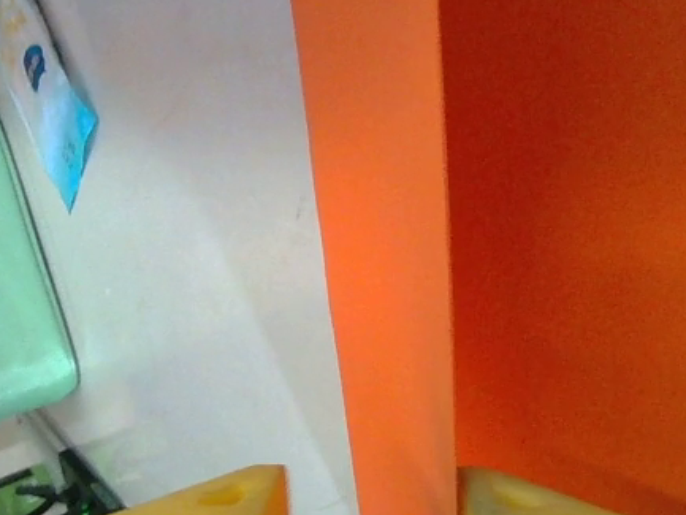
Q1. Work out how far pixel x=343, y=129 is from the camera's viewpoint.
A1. about 14.8 centimeters

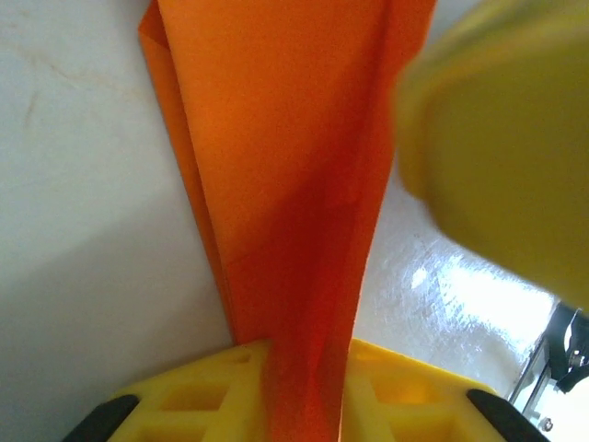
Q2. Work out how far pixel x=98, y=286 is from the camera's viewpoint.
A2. about 6.8 centimeters

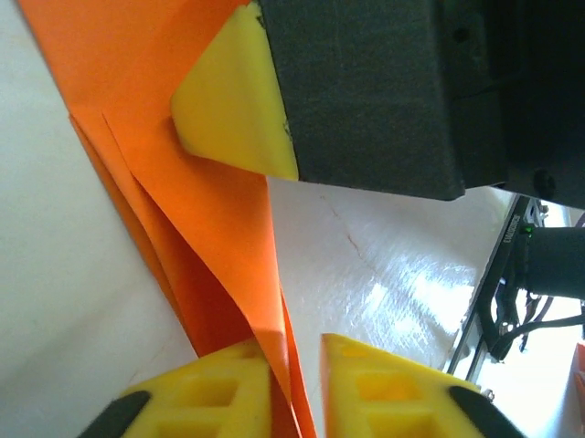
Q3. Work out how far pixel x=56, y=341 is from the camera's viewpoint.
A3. about 8.0 centimeters

